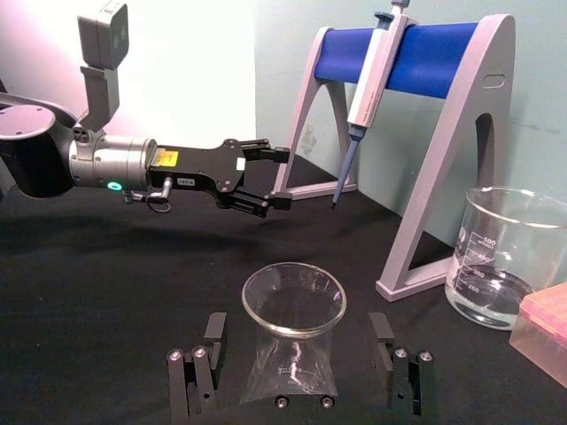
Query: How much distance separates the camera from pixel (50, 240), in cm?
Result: 46.7cm
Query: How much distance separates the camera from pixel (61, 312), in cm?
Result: 34.5cm
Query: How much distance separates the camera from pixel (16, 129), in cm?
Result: 32.1cm
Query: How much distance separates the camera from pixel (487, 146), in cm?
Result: 35.0cm
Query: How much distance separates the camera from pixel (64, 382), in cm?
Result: 27.4cm
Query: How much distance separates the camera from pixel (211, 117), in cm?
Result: 104.6cm
